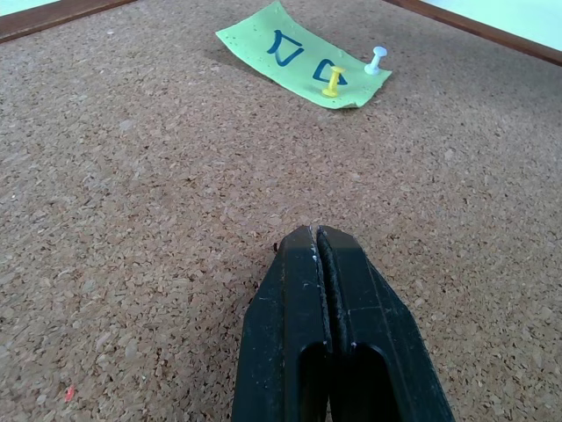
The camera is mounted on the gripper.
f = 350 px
Which would the camera see as farther away: the spot at pixel (198, 192) or the spot at pixel (55, 314)? Of the spot at pixel (198, 192) and the spot at pixel (55, 314), the one sitting further away is the spot at pixel (198, 192).
What's the distance to the spot at pixel (157, 30) from the camera position (meters)? Looking through the camera, the spot at pixel (157, 30) is about 0.179 m away.
From where this photo was taken, how far away is the spot at pixel (198, 216) (meters)? Looking through the camera, the spot at pixel (198, 216) is about 0.111 m away.
